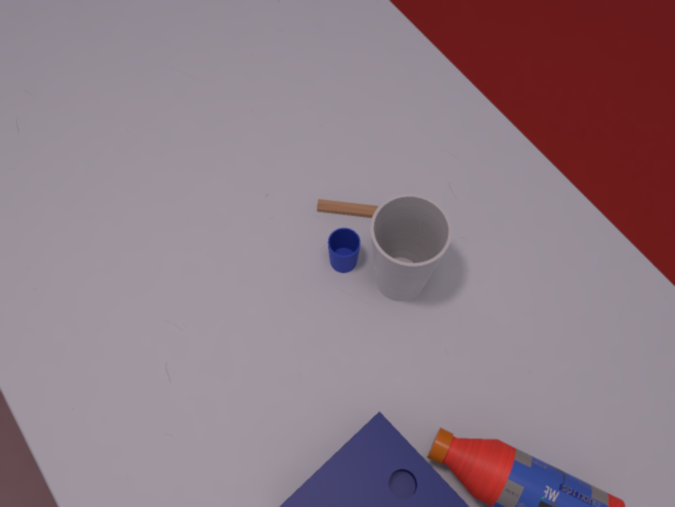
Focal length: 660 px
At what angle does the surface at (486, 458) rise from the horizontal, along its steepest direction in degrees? 25
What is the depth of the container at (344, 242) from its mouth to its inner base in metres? 0.04
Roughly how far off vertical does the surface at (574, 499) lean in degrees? 81
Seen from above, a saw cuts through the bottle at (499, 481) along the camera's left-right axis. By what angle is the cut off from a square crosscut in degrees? 64
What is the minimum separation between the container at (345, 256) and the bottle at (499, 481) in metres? 0.19
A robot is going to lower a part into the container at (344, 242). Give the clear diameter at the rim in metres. 0.03
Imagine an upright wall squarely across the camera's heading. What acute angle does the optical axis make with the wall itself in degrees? 26
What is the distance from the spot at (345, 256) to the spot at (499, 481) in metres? 0.25
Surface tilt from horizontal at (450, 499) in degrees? 0
